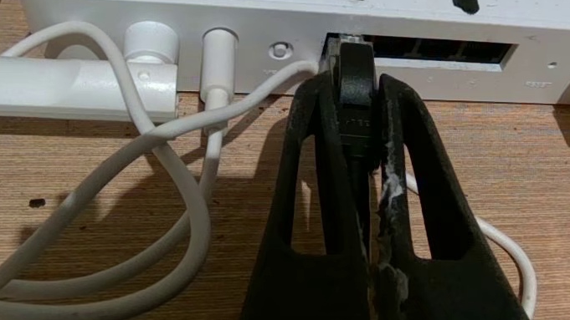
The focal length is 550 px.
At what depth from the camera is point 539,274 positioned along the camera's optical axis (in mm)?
140

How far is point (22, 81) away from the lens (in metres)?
0.121

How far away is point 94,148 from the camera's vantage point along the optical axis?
143 mm

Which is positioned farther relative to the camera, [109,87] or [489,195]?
[489,195]

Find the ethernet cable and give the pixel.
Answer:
(354, 85)

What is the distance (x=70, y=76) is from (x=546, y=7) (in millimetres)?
124

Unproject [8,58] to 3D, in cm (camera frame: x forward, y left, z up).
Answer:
(12.4, 6.3, 2.3)

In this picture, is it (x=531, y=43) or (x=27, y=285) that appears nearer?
(x=27, y=285)

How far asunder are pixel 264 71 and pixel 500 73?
7.0cm

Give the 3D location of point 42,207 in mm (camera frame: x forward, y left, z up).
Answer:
(132, 57, -11)

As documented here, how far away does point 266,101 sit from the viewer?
0.520 feet

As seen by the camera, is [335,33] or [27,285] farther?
[335,33]

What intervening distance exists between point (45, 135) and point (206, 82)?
1.82 inches

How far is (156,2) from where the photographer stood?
0.417 ft

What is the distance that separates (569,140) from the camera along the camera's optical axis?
0.165 metres

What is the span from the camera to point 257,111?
0.157m

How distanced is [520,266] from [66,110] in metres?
0.116

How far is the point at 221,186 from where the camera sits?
0.141 m
